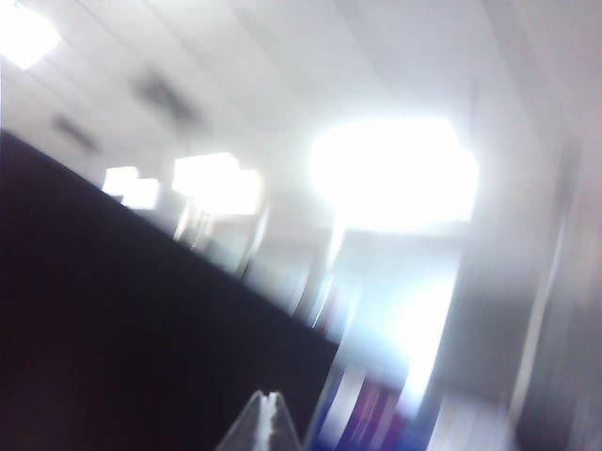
lens-to-pixel (513, 321) distance = 1.9 m.
depth reading for pixel (382, 310) = 2.2 m.
depth reading for pixel (479, 163) = 1.9 m.
deeper object, pixel (223, 14) vs pixel (389, 314) = Pixel (389, 314).
pixel (149, 53) depth = 2.2 m.
